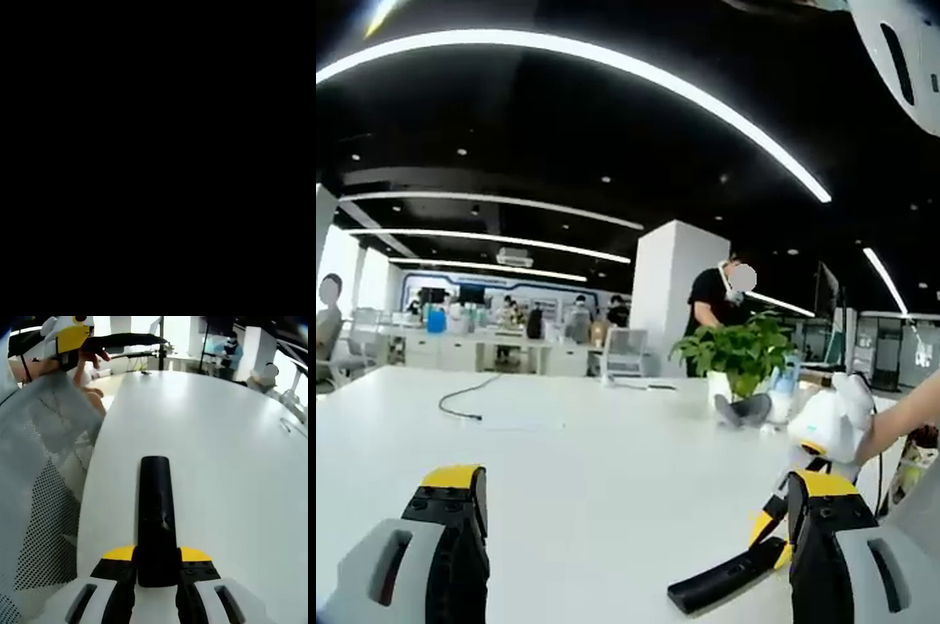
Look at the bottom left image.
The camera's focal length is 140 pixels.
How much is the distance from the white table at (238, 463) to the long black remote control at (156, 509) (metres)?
Roughly 0.153 metres.
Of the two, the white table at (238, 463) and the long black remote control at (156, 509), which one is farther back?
The white table.
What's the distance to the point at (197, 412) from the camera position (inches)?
Roughly 11.0 inches.
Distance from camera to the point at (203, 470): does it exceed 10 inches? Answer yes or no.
No.
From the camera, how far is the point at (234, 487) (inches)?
Roughly 6.4 inches.
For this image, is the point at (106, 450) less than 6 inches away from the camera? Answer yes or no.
No.
